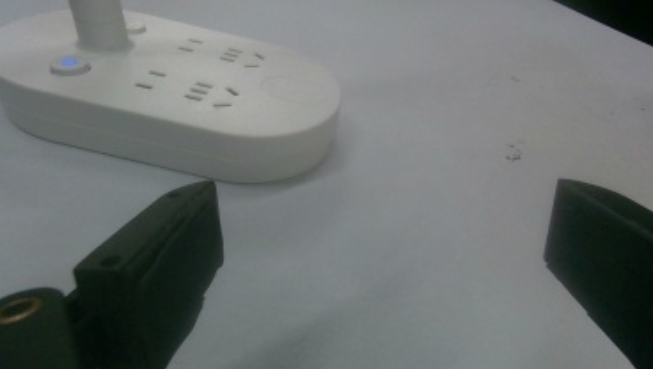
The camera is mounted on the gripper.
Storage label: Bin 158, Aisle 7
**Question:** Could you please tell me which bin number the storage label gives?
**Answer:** The label gives bin number 158.

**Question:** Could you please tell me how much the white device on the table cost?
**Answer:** I'm afraid the photo can't show what it cost.

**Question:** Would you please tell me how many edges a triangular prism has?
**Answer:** A triangular prism has nine edges.

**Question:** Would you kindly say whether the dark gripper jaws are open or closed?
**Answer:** They are open.

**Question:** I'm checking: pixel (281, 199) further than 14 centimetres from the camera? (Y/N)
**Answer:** Y.

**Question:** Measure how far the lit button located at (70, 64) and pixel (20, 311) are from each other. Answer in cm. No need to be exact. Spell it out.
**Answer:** Sixteen centimetres.

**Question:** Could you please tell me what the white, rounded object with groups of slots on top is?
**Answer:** It is a power strip or base with electrical outlets.

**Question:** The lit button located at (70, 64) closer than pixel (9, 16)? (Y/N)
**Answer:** Y.

